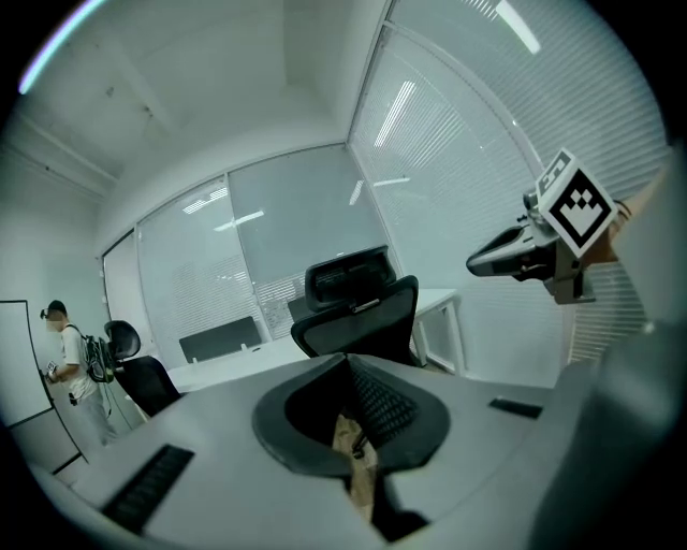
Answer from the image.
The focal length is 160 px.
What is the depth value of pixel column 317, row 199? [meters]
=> About 1.39m
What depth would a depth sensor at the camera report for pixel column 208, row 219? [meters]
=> About 1.21m
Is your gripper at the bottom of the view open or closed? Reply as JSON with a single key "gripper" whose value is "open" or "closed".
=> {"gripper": "closed"}
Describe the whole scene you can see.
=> This is a fisheye view of an office with pale walls, glass partitions with blinds, desks and black mesh office chairs. Someone wearing a cap and a backpack stands at the left near a whiteboard. On the right, an arm reaches in with another gripper that carries a black-and-white marker cube, and black gripper fingers are in the foreground.
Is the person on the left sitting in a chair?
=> No, they're standing.
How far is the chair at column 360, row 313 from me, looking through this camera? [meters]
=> About 0.55m
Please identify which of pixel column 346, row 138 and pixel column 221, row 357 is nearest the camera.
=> Pixel column 221, row 357
